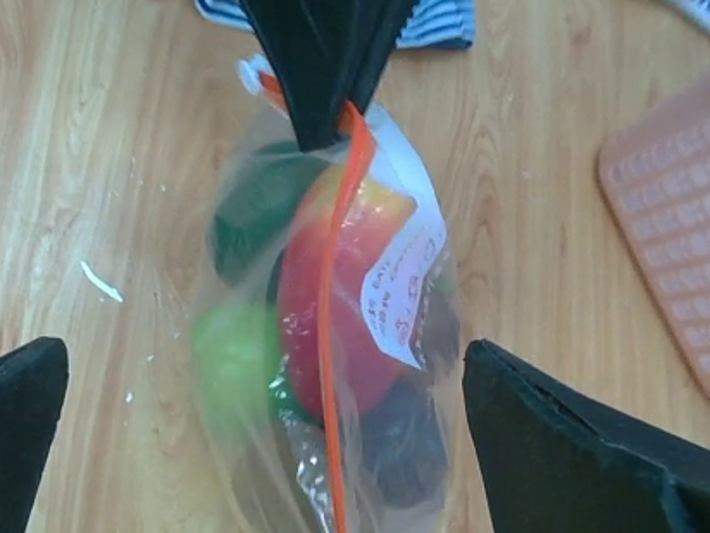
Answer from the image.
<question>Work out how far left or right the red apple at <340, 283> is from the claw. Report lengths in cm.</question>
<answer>right by 2.4 centimeters</answer>
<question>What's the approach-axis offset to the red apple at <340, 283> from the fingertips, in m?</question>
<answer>~0.068 meters</answer>
